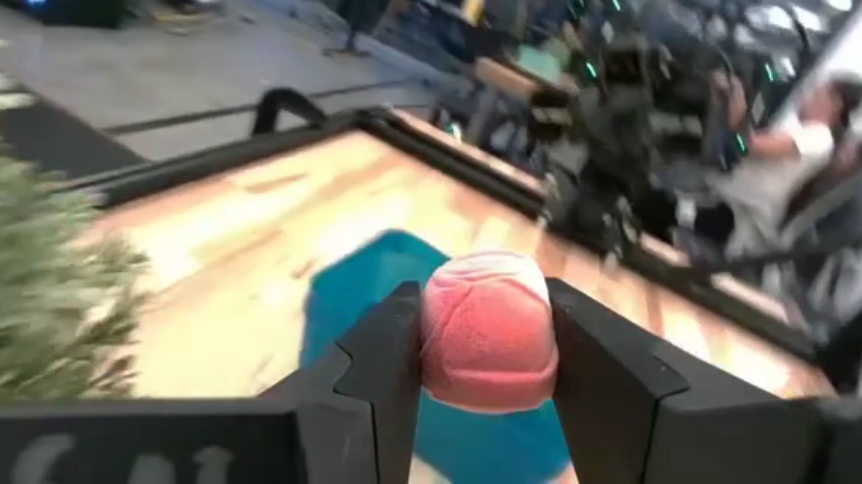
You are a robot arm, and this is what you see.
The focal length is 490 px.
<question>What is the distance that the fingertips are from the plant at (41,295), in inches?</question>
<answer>4in</answer>
